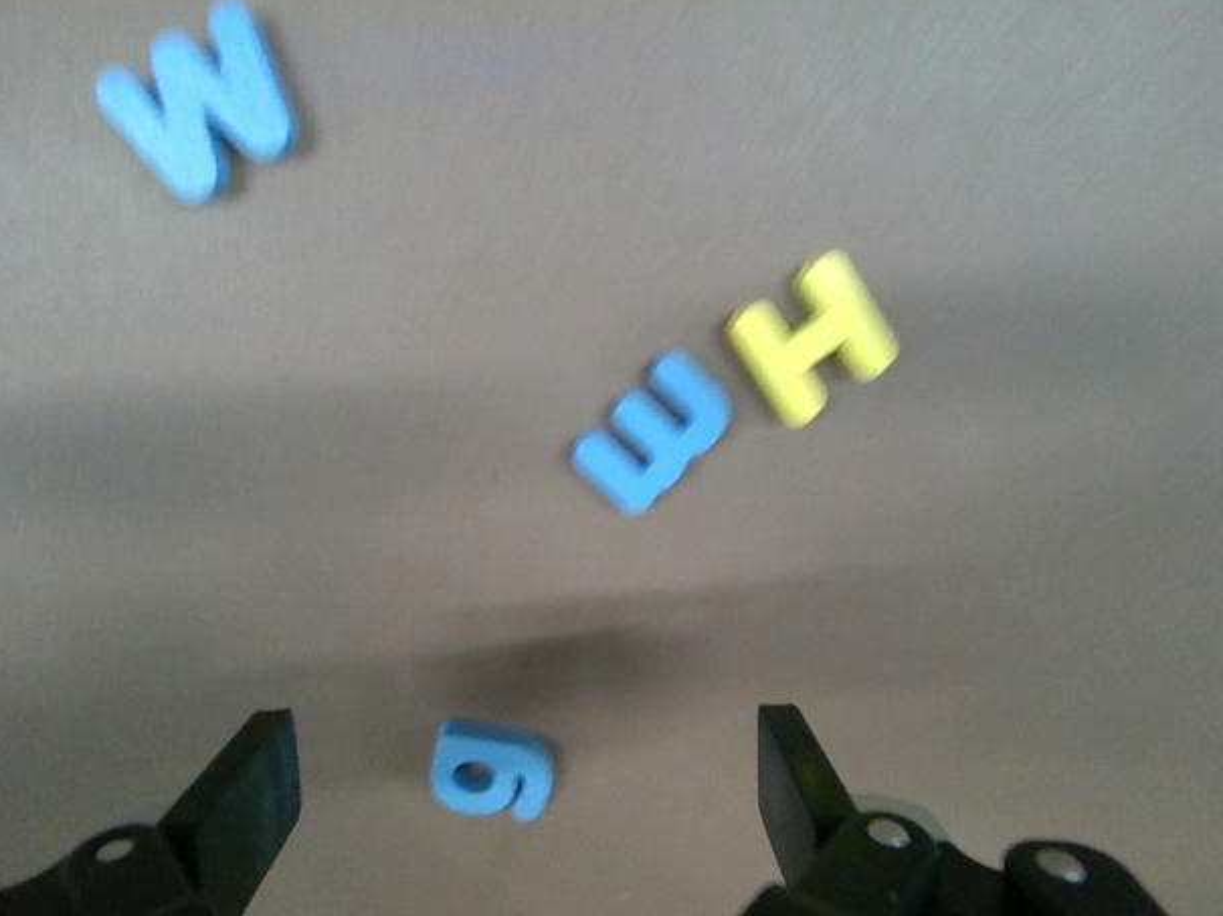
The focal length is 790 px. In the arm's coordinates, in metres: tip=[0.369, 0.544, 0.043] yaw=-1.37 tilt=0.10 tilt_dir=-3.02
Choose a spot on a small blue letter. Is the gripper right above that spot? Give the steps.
Small blue letter: pixel (488, 769)
Going straight down, the gripper lands at: (539, 617)
Gap right in the picture ≈ -0.016 m
Gap up in the picture ≈ -0.047 m
Picture right, in the arm's axes = (cos(yaw), sin(yaw)) = (cos(-1.37), sin(-1.37)) = (0.199, -0.980)
Picture up, in the arm's axes = (-sin(yaw), cos(yaw)) = (0.980, 0.199)
Move = gap right · picture right + gap up · picture up = -0.016 · (0.199, -0.980) + (-0.047) · (0.980, 0.199) = (-0.049, 0.006) m
Goal = tip + move = (0.369, 0.544) + (-0.049, 0.006) = (0.320, 0.550) m
Length of the move = √((-0.049)² + 0.006²) = 0.049 m
Lined up (within 0.02 m)? 0.049 ≥ 0.02, so no
